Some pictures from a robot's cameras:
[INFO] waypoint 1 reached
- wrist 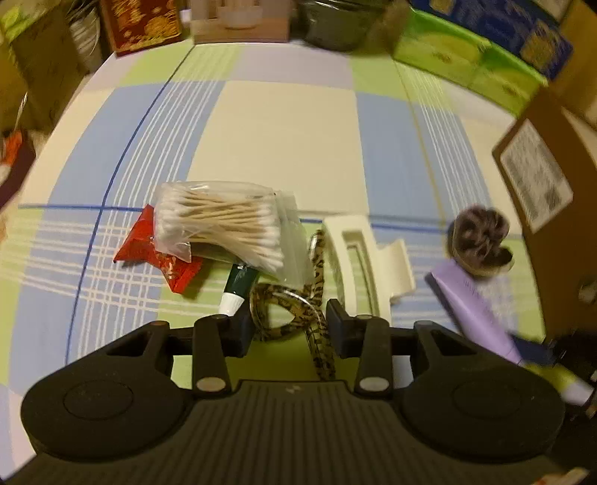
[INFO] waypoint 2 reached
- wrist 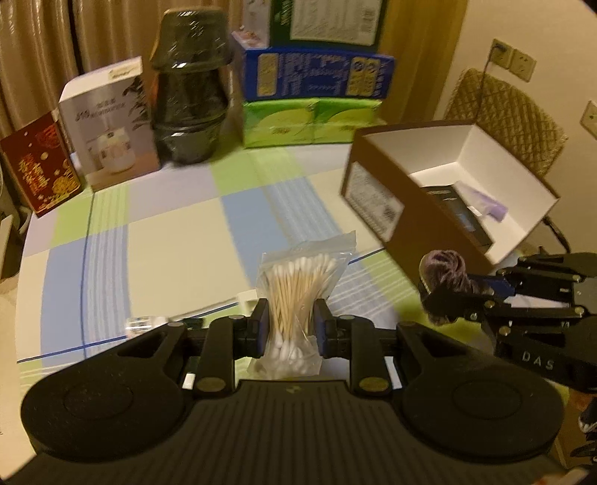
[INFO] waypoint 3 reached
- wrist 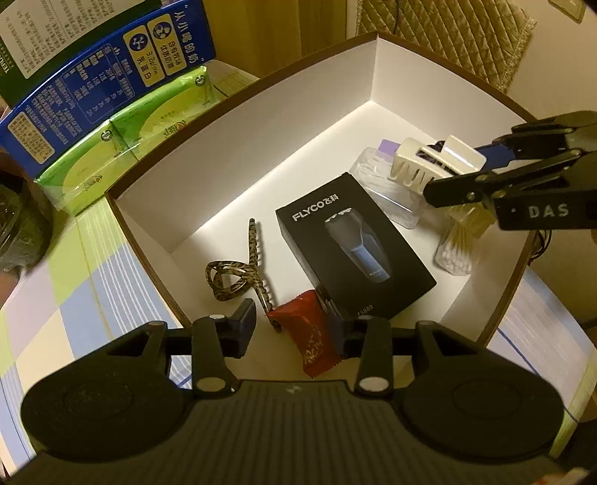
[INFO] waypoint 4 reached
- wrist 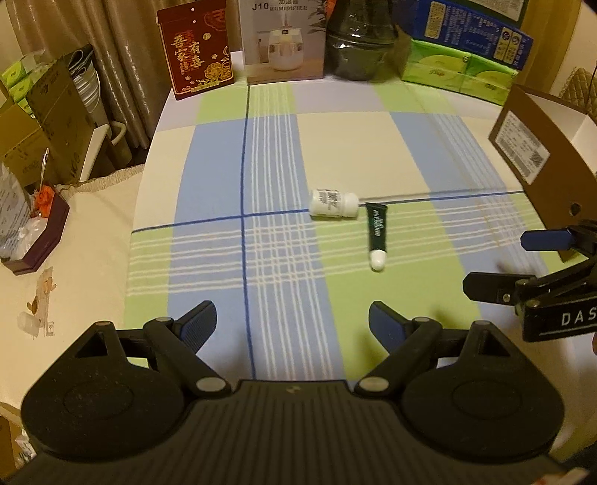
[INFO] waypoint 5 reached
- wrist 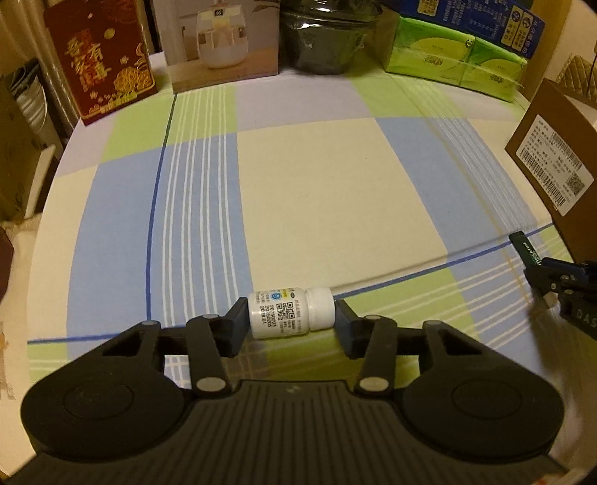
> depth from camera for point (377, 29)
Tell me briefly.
The depth is 309 millimetres.
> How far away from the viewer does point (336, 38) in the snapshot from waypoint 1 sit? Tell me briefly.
Roughly 295 millimetres.
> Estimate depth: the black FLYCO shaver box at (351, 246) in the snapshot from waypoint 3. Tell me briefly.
Estimated at 213 millimetres.
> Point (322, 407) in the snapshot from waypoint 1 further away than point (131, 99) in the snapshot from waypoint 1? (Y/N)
N
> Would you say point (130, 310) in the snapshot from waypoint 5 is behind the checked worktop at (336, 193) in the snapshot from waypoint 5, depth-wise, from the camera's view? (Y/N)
N
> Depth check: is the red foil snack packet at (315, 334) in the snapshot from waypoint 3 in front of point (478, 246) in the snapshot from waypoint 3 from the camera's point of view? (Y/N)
Y
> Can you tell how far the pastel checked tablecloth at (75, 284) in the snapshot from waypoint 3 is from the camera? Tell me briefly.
About 264 millimetres from the camera.
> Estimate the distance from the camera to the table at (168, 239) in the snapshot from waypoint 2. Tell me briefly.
About 344 millimetres.
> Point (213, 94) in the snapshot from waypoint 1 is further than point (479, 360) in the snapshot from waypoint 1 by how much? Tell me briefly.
Around 196 millimetres deeper.
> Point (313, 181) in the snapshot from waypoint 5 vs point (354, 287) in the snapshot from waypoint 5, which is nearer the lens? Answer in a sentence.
The nearer one is point (354, 287) in the snapshot from waypoint 5.
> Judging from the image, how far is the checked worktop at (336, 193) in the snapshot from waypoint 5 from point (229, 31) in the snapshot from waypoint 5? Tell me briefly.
Roughly 217 millimetres.
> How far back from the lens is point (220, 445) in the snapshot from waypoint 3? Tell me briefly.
Roughly 41 millimetres from the viewpoint.
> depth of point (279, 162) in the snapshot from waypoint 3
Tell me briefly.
It's 306 millimetres away.
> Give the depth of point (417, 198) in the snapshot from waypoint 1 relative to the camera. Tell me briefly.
Approximately 221 millimetres.
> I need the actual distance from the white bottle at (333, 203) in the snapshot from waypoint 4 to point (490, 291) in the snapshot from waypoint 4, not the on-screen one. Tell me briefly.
~166 millimetres
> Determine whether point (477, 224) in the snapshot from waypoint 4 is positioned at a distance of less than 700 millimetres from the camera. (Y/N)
Y
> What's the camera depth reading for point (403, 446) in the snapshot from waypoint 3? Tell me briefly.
Depth: 39 millimetres.
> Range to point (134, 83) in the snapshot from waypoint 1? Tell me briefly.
Depth: 260 millimetres.
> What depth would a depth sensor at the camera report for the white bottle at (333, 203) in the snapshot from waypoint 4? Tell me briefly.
Roughly 265 millimetres.
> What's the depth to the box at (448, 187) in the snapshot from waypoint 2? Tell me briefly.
Estimated at 399 millimetres.
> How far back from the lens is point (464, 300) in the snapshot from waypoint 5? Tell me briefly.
171 millimetres or so.
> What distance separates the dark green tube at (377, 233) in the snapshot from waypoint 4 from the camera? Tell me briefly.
I'd say 259 millimetres.
